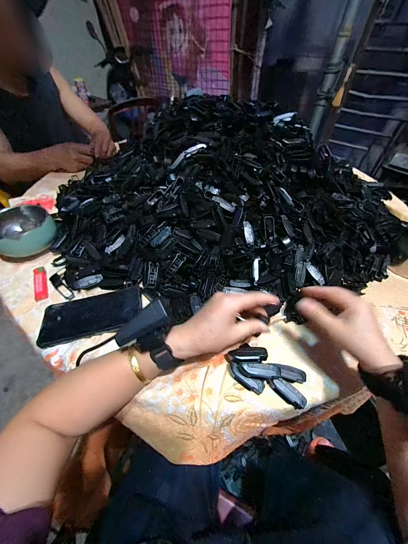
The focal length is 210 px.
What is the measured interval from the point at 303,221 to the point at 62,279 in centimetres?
49.7

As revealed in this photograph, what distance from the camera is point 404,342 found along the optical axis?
363 millimetres

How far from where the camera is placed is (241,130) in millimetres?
471

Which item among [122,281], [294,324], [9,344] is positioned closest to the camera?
[294,324]

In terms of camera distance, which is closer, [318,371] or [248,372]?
[248,372]

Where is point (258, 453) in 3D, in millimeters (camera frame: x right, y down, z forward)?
(216, 722, 854)

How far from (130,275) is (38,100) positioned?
100.1 centimetres

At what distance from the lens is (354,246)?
17.31 inches

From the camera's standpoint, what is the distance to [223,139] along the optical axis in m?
0.468

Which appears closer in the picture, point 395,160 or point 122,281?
point 122,281

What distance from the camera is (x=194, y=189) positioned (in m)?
0.421

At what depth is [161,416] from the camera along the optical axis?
0.297 meters

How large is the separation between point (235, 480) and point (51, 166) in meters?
1.297

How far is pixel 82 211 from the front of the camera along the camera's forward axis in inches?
18.86

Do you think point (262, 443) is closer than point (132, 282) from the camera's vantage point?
No

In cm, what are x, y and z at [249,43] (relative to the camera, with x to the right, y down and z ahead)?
(42.4, -213.8, 200.6)

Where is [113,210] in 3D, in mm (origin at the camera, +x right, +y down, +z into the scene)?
(-197, -135, 467)

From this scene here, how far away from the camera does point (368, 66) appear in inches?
69.24

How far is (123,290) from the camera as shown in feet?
1.331

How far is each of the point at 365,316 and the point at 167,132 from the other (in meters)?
0.498

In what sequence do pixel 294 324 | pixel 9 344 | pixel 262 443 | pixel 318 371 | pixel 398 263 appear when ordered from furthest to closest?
1. pixel 9 344
2. pixel 262 443
3. pixel 398 263
4. pixel 294 324
5. pixel 318 371

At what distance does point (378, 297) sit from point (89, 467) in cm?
63.4

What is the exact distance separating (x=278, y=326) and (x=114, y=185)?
0.451 meters
